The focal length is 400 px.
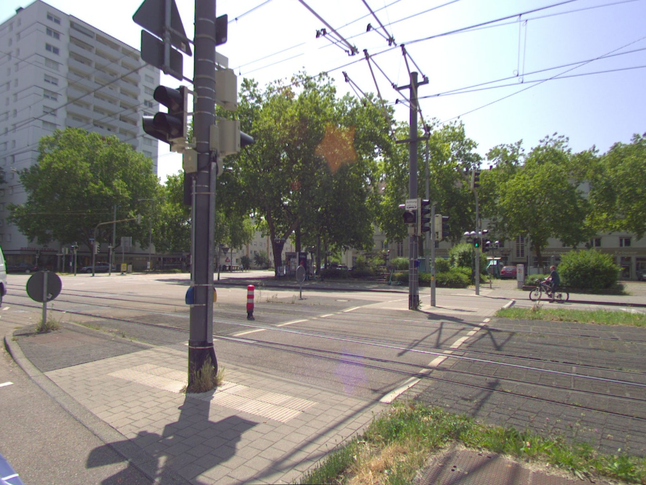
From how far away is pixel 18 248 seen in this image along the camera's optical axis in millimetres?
66491

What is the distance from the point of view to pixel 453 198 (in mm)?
58973

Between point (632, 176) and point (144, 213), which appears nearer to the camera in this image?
point (632, 176)

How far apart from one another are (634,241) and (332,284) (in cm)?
5893

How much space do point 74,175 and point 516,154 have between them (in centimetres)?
6109

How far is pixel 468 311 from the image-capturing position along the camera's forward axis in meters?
12.8

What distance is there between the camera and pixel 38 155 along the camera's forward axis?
2237 inches

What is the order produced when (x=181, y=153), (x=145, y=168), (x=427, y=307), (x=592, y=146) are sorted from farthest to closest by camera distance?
(x=145, y=168) > (x=592, y=146) > (x=427, y=307) > (x=181, y=153)

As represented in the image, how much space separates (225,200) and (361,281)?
1378 cm

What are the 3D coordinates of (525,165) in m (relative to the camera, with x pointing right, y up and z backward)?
(25.90, 9.66, -53.53)

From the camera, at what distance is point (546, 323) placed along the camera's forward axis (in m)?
10.2

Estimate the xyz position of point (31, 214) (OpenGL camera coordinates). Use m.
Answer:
(-40.31, 3.81, -53.25)

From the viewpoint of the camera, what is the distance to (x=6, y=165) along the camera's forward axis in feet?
230

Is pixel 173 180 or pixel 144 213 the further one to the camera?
pixel 144 213

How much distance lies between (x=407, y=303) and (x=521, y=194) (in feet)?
130

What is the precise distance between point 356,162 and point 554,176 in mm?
25616

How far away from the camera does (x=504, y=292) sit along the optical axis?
25.0 meters

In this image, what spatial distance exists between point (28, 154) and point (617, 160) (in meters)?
87.3

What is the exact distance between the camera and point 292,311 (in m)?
12.6

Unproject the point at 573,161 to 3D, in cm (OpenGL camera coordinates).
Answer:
(2934, 924, -4936)

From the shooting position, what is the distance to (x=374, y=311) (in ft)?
40.9

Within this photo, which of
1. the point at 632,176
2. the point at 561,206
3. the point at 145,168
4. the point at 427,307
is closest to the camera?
the point at 427,307

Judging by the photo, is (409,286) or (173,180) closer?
(409,286)
